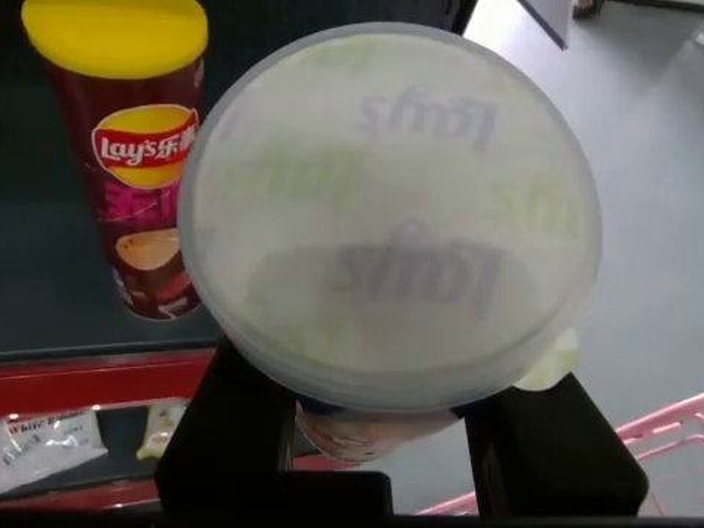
[request] Estimate the distance that separates pixel (x=492, y=336) and the translucent plastic lid at (x=393, y=222). Answer in centimeters.
[reply] ~2.1 cm.
[request] Do you think pixel (x=129, y=285) or the translucent plastic lid at (x=393, y=222) is closer to the camera?
[reply] The translucent plastic lid at (x=393, y=222).
[request] How far into the scene is pixel (x=511, y=437), counting from the camera, in centimeters?
[reply] ~7.7 cm.
